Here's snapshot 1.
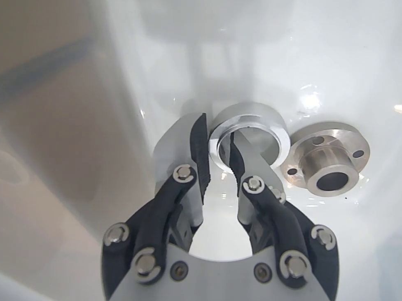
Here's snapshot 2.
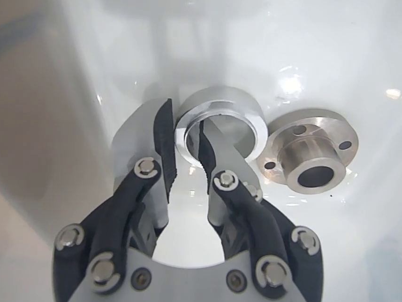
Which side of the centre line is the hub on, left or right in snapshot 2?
Right

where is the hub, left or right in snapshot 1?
Right

